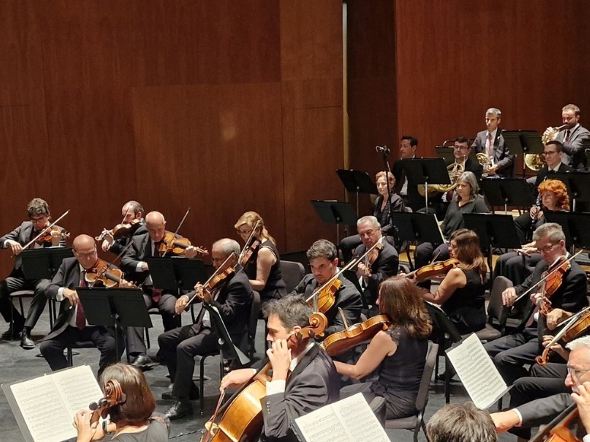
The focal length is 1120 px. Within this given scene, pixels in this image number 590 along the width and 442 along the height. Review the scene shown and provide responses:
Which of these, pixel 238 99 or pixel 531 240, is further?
pixel 238 99

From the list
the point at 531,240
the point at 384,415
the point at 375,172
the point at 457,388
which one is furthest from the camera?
the point at 375,172

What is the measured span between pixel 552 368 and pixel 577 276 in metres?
0.85

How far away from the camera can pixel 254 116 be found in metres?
13.9

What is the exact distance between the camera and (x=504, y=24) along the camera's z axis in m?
15.5

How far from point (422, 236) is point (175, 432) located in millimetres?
3641

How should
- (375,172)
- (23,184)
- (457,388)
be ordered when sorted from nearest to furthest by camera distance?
(457,388), (23,184), (375,172)

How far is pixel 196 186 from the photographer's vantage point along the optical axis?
13.4 m

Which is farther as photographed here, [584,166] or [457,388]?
[584,166]

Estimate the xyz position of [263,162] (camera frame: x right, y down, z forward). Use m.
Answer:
(-0.40, -0.73, 14.00)

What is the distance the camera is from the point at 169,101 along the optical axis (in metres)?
13.1

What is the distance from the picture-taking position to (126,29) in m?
12.7

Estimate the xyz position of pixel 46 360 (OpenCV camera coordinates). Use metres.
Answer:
(-1.84, 1.03, 8.18)

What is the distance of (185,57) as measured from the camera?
43.3ft

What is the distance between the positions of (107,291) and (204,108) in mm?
6427

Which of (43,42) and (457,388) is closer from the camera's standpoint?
(457,388)

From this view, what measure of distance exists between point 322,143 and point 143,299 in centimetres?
778

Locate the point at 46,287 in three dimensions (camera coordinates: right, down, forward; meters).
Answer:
(-1.94, 0.51, 8.60)

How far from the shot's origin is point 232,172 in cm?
1373

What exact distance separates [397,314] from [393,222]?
4428 mm

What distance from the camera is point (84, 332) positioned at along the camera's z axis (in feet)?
26.3

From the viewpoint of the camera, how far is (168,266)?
8.01 m

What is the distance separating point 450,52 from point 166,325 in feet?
24.4
